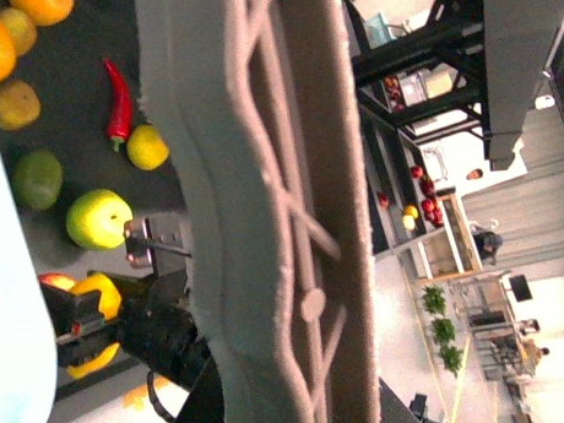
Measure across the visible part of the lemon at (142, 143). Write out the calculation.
Physical size: about 6.5 cm
Endpoints: (134, 130), (157, 166)
Apparent size = sqrt((157 - 134)^2 + (166 - 130)^2) = 43 px
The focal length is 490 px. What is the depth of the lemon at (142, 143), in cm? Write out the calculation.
Depth = focal length * physical size / apparent size = 490 * 6.5 / 43 = 74.1 cm
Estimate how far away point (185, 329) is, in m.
0.393
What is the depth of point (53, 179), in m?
0.568
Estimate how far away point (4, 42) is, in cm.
53.6
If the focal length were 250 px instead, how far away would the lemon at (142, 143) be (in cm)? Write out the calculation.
Depth = focal length * physical size / apparent size = 250 * 6.5 / 43 = 37.8 cm
